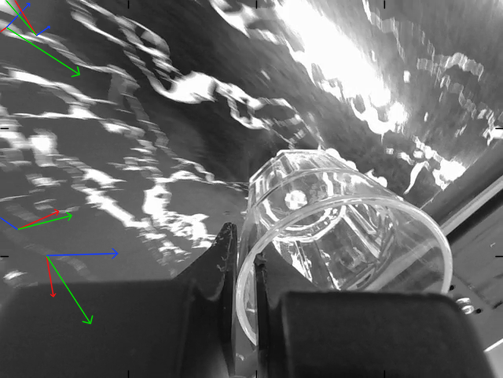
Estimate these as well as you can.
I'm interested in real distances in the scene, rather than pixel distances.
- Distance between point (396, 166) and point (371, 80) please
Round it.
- 6 cm
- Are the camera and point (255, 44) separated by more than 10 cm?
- yes
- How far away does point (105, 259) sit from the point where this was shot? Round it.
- 23 cm
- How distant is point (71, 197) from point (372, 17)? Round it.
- 22 cm
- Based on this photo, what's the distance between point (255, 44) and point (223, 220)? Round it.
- 12 cm
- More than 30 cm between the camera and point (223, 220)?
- no
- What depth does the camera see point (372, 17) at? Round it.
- 17 cm
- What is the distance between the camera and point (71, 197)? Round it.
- 21 cm
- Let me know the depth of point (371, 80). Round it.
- 18 cm
